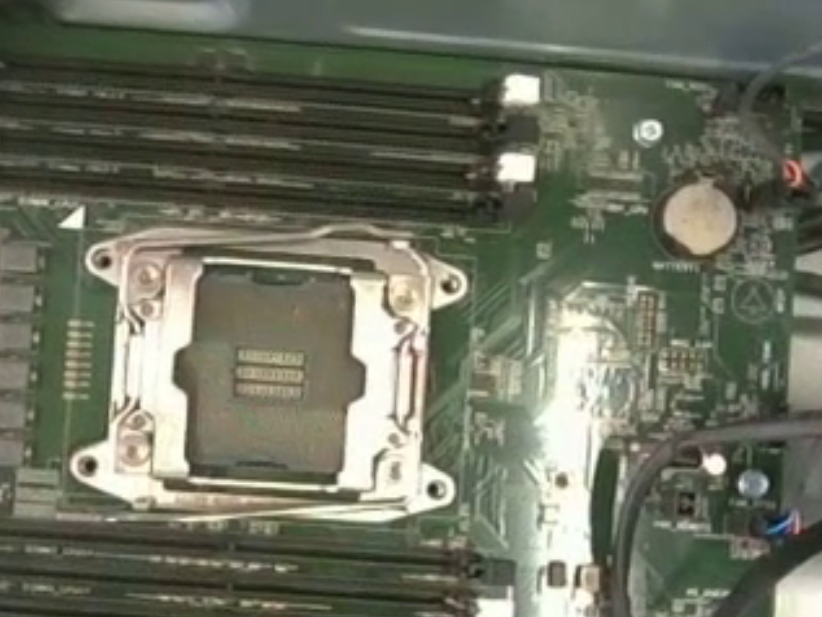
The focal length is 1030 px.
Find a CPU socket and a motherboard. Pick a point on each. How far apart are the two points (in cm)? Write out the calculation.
CPU socket: at (270, 364), depth ≈ 27.5 cm
Motherboard: at (190, 382), depth ≈ 27.3 cm
Offset in the image plane ≈ 2.2 cm
Depth offset = 27.5 − 27.3 = 0.2 cm
Distance = √(offset in the image plane² + depth offset²) = √(2.2² + 0.2²) = 2.2 cm
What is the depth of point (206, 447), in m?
0.274
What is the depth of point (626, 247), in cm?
28.0
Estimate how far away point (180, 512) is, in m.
0.274
